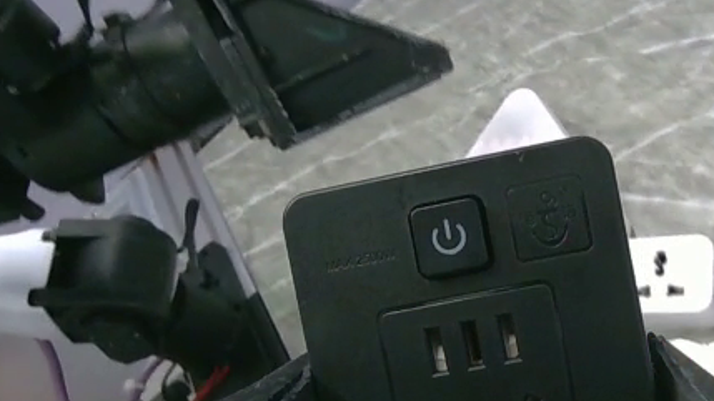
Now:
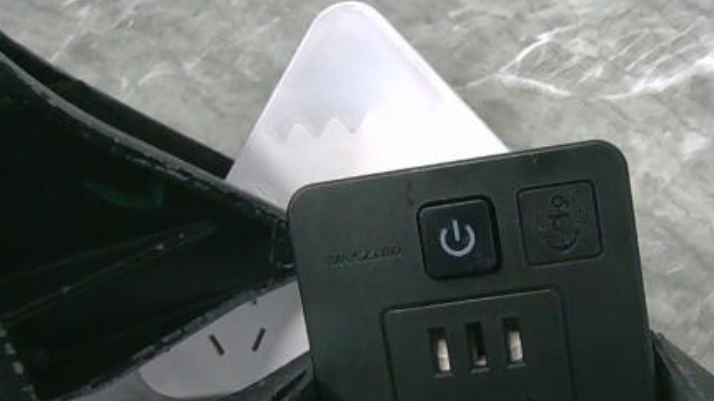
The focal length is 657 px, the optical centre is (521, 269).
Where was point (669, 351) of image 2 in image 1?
on the gripper
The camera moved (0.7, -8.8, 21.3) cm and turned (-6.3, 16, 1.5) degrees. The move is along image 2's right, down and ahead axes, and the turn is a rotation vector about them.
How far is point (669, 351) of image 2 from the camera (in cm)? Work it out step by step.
Match in image 1: it moves with the camera, so can't triangulate
Depth by eye ≈ 13.0 cm
